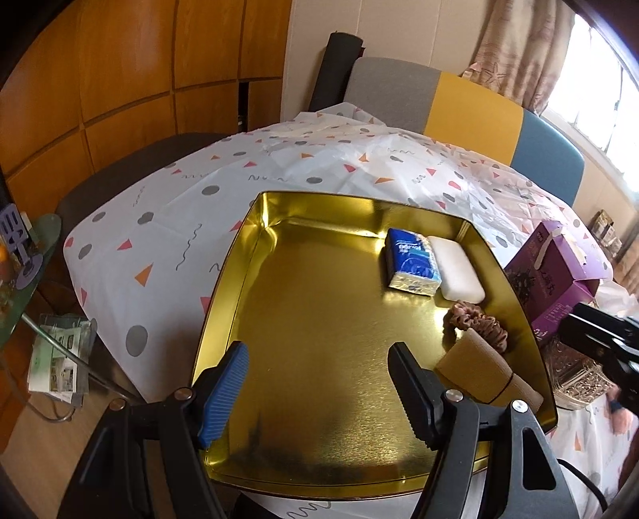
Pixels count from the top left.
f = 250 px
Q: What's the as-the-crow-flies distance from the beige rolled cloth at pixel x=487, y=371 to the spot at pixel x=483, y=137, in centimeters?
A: 97.1
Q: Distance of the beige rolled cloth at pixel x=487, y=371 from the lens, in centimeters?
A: 15.5
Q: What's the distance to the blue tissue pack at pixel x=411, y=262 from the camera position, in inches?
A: 9.2
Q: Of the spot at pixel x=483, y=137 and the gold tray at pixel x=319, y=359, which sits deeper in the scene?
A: spot at pixel x=483, y=137
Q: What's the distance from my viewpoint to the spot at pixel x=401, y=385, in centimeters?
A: 9.5
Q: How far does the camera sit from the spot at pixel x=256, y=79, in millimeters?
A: 942
